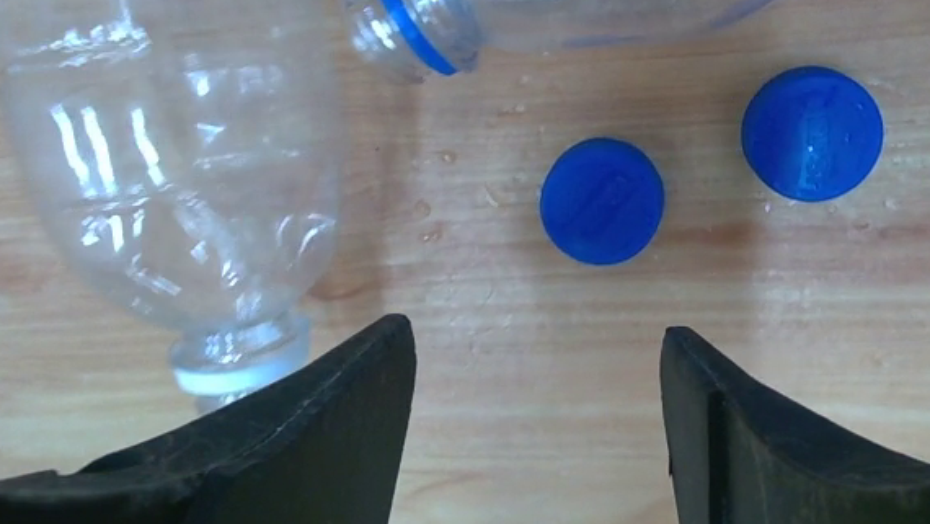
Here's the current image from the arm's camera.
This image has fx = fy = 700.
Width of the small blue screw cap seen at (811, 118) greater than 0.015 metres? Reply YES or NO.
YES
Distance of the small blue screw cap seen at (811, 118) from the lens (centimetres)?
15.4
